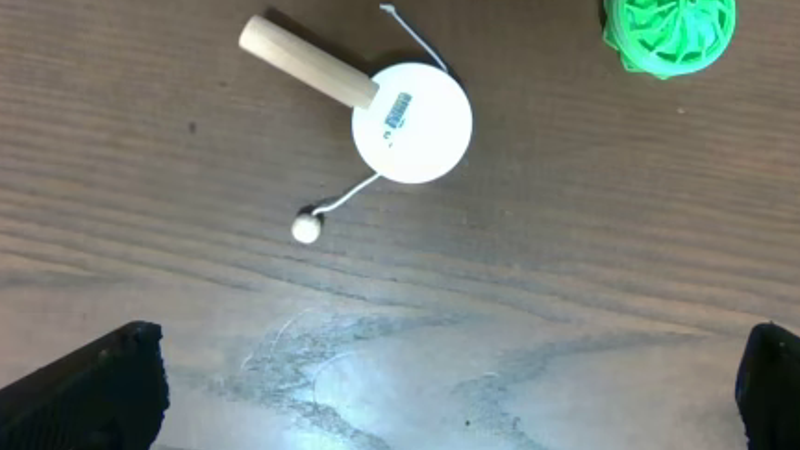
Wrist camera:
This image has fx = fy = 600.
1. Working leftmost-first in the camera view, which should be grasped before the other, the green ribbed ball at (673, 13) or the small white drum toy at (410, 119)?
The small white drum toy.
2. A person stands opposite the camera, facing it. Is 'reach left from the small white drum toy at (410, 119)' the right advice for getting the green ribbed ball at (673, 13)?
Yes.
